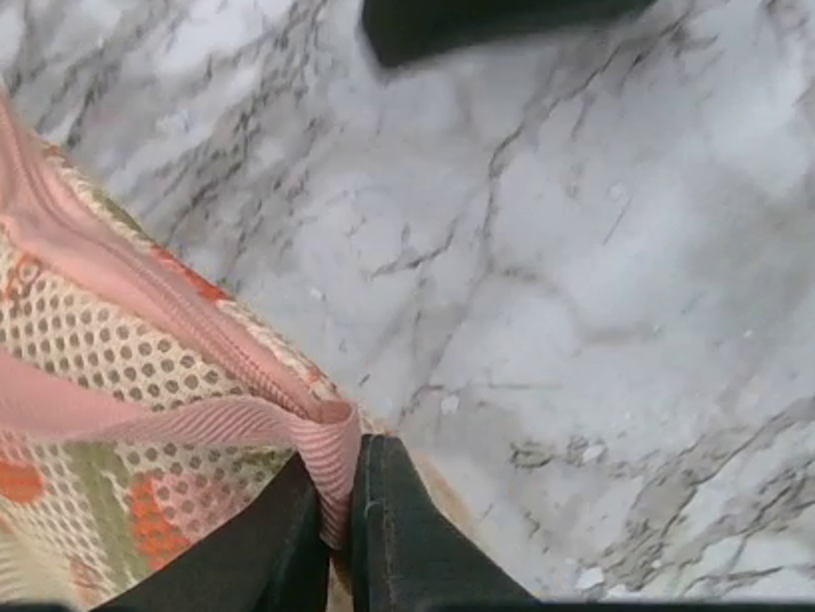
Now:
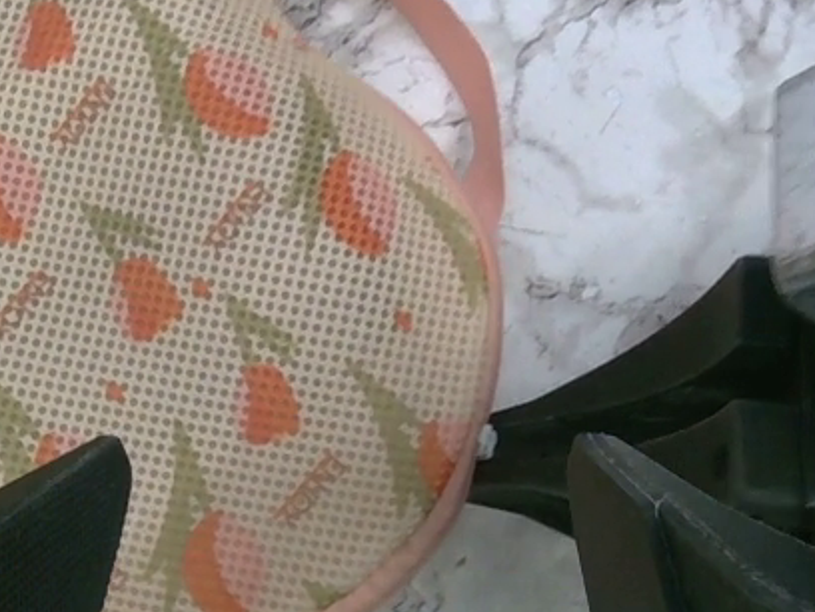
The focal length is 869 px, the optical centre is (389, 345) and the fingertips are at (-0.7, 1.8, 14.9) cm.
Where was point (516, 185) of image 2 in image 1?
[495, 328]
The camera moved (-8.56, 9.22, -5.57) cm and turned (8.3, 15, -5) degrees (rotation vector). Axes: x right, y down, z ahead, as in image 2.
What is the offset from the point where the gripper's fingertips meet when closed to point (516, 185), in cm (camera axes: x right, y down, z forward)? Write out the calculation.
Match in image 1: (495, 328)
Lens distortion: small
Corrected for the turn = (495, 328) rotated by (-8.3, -15, 5) degrees = (261, 455)
Shift in y = 455 - 185 = 270 px
Pixels from centre = 455 - 345 = 110 px
Depth = (focal length × move down - pixels from centre × move ahead) / shift = (869 × 9.22 - 110 × (-5.57)) / 270 = (8012.18 - (-612.7)) / 270 = 8624.88 / 270 = 31.9 cm
Right of the camera = (x - centre x) × depth / focal length = (516 - 389) × 31.9 / 869 = 4.7 cm
Down from the camera = (y - centre y) × depth / focal length = (185 - 345) × 31.9 / 869 = -5.9 cm
Offset = (right, down, depth) - fingertips = (4.7, -5.9, 31.9) - (-0.7, 1.8, 14.9) = (5.4, -7.7, 17.0) cm
Would closing now pinch that exact spot? no
